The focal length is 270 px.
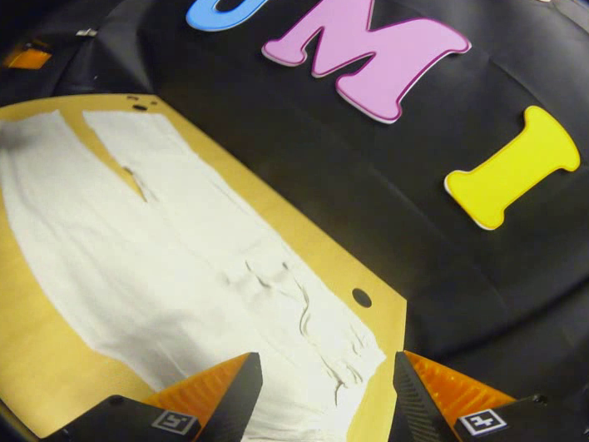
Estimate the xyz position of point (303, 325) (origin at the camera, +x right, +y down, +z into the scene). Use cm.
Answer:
(1.1, 18.4, 38.3)

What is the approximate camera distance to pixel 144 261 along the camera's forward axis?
31.8 centimetres

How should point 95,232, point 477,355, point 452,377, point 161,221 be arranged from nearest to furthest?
point 452,377 → point 95,232 → point 161,221 → point 477,355

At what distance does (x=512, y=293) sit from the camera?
0.483 metres

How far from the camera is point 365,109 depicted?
49.6 centimetres

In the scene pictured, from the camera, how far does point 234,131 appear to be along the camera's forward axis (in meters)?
0.695

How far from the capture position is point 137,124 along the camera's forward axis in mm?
609

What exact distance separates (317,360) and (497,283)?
502mm

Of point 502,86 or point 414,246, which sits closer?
point 502,86

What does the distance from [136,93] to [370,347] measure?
1.147 m

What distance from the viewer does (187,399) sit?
0.261ft

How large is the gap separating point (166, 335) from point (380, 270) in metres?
0.566

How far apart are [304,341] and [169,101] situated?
91.2 cm

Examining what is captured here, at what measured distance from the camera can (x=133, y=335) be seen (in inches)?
8.84

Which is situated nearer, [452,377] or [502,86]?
[452,377]

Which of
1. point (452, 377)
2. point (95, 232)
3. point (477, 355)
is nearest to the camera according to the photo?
point (452, 377)

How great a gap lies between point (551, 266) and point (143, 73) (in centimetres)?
142.5

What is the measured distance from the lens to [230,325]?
0.317 metres

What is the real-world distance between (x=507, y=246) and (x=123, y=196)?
780 mm

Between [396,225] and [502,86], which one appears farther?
[396,225]

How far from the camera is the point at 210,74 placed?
641 mm

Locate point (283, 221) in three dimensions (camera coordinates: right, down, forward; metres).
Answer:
(-0.027, 0.002, 0.639)

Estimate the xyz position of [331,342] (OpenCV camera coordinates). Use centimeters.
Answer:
(5.5, 21.7, 37.6)
